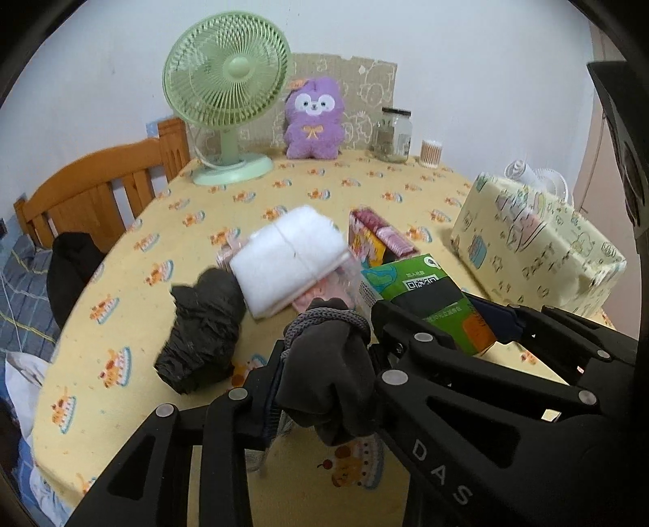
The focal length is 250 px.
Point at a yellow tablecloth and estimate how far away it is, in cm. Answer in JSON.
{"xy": [134, 365], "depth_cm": 14.3}
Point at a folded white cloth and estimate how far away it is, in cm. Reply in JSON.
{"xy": [290, 259], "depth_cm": 18.4}
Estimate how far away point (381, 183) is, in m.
0.42
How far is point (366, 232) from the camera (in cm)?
20.0
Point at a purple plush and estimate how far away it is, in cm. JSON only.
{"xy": [312, 118], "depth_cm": 46.6}
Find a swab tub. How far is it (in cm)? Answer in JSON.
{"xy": [430, 153], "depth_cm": 53.5}
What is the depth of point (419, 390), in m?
0.06
